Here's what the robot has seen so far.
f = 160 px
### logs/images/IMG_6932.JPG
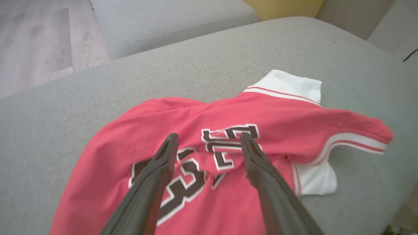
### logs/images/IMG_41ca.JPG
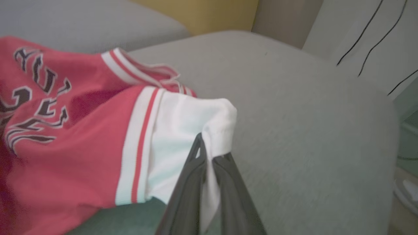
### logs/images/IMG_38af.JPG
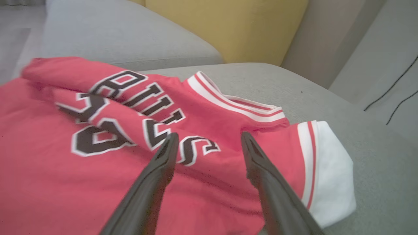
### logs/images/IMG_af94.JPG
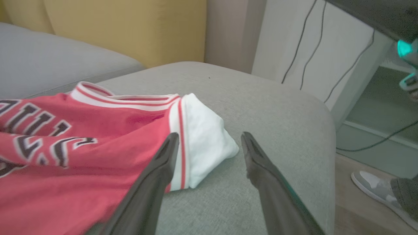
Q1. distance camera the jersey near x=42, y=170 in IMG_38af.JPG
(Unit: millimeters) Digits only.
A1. 119

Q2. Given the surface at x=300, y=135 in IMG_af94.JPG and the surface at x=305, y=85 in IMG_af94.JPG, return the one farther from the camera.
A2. surface at x=305, y=85 in IMG_af94.JPG

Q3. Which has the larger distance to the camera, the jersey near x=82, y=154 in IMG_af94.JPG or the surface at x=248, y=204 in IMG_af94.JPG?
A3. surface at x=248, y=204 in IMG_af94.JPG

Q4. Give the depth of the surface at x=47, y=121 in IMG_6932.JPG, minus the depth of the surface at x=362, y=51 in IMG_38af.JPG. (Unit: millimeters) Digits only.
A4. -532

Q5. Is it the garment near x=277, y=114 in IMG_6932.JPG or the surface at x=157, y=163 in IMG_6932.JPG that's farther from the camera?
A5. garment near x=277, y=114 in IMG_6932.JPG

